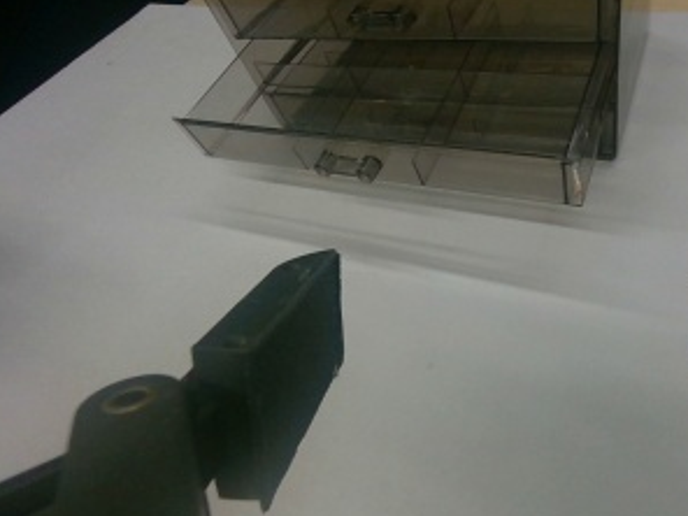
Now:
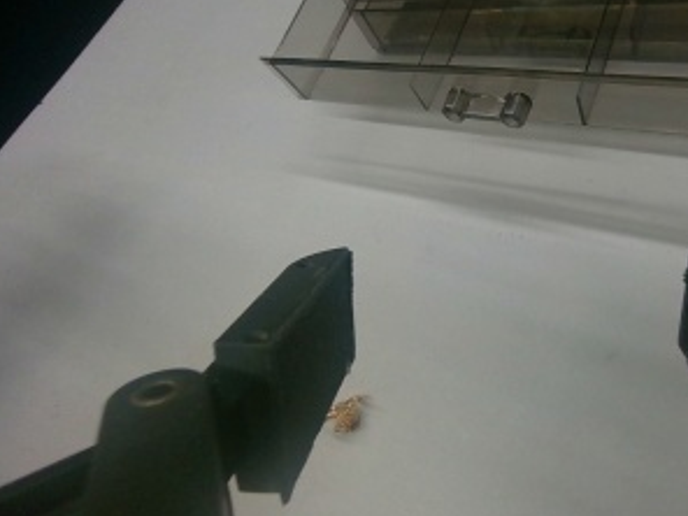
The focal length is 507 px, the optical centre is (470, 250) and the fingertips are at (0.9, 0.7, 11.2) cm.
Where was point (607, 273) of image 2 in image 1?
[438, 302]
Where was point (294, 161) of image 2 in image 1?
[195, 210]
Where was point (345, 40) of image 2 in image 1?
[253, 113]
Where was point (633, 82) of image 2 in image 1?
[447, 152]
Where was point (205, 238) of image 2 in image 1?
[100, 273]
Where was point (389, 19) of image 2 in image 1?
[295, 103]
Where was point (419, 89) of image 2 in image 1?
[300, 151]
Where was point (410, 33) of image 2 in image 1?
[309, 114]
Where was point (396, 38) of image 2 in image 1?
[299, 118]
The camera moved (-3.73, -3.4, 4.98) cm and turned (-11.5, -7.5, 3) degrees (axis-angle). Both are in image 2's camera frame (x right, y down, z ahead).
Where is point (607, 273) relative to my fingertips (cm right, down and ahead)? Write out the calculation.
Match in image 1: (438, 302)
Lens distortion: small
Without the rotation = (438, 302) rotated by (11.5, 7.5, -3) degrees = (505, 200)
Parallax in x = 505 - 607 = -102 px
Pixels from centre = 505 - 470 = 35 px
Depth = (focal length × move right - pixels from centre × move ahead) / parallax = (507 × (-3.73) - 35 × 4.98) / (-102) = (-1891.11 - 174.3) / (-102) = -2065.41 / (-102) = 20.2 cm
Right of the camera = (x - centre x) × depth / focal length = (607 - 470) × 20.2 / 507 = 5.5 cm
Down from the camera = (y - centre y) × depth / focal length = (273 - 250) × 20.2 / 507 = 0.9 cm
Offset = (right, down, depth) - fingertips = (5.5, 0.9, 20.2) - (0.9, 0.7, 11.2) = (4.6, 0.2, 9.0) cm
If I closed now, would that point be between the fingertips? no
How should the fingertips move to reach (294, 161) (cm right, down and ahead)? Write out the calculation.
Match in image 1: (195, 210)
Lens distortion: small
Without the rotation = (195, 210) rotated by (11.5, 7.5, -3) degrees = (264, 123)
Parallax in y = 123 - 161 = -38 px
Pixels from centre = 123 - 250 = -127 px
Depth = (focal length × move down - pixels from centre × move ahead) / parallax = (507 × (-3.4) - (-127) × 4.98) / (-38) = (-1723.8 - (-632.46)) / (-38) = -1091.34 / (-38) = 28.7 cm
Right of the camera = (x - centre x) × depth / focal length = (294 - 470) × 28.7 / 507 = -10.0 cm
Down from the camera = (y - centre y) × depth / focal length = (161 - 250) × 28.7 / 507 = -5.0 cm
Offset = (right, down, depth) - fingertips = (-10.0, -5.0, 28.7) - (0.9, 0.7, 11.2) = (-10.9, -5.7, 17.5) cm
If I closed now, would that point be between the fingertips? no
